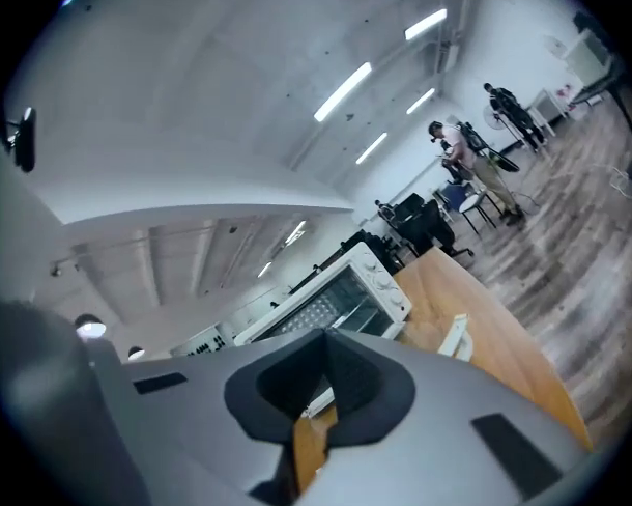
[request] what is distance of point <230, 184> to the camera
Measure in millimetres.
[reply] Roughly 1664 millimetres.
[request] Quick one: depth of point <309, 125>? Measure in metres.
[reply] Roughly 2.81 metres.
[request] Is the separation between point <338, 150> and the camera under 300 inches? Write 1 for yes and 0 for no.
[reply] 1
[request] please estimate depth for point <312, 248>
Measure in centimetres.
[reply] Roughly 583 centimetres.
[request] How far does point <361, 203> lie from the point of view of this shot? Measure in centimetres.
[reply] Roughly 500 centimetres.
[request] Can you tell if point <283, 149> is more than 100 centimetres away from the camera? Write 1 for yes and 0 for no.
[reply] 1
